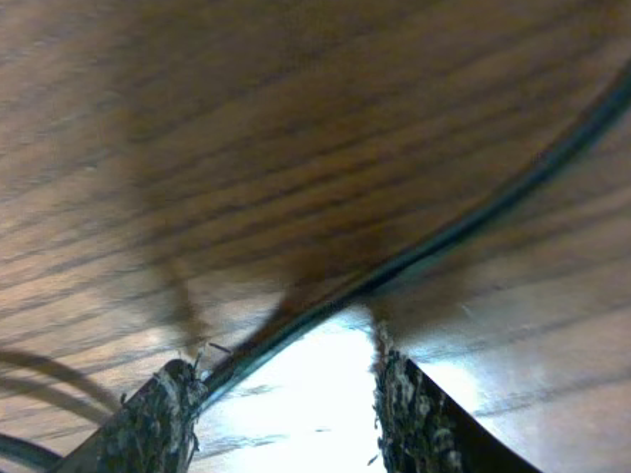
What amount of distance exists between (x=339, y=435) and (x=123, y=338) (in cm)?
5.7

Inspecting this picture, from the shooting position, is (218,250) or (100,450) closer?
(100,450)

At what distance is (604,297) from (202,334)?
85mm

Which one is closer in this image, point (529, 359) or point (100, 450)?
point (100, 450)

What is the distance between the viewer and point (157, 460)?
75 mm

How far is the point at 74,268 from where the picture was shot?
101mm

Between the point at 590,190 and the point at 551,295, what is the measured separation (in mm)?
22

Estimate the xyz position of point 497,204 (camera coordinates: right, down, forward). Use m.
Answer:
(0.035, -0.006, 0.093)

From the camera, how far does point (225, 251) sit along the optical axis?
0.322 ft

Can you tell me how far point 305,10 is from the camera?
8.3cm

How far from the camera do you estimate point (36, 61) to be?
88mm

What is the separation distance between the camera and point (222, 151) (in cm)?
9.2

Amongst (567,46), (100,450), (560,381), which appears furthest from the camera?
(560,381)

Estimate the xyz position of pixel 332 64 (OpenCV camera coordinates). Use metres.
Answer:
(0.003, -0.032, 0.086)

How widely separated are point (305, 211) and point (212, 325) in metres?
0.03

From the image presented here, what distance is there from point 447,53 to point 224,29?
0.04 metres

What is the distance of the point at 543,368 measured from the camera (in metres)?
0.10

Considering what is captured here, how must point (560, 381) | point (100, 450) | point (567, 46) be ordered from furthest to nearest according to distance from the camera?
1. point (560, 381)
2. point (567, 46)
3. point (100, 450)

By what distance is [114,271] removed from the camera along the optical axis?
0.10 meters

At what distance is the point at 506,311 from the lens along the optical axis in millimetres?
100

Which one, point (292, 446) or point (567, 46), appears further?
point (292, 446)

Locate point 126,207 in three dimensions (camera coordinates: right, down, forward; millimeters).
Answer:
(-41, -6, 96)
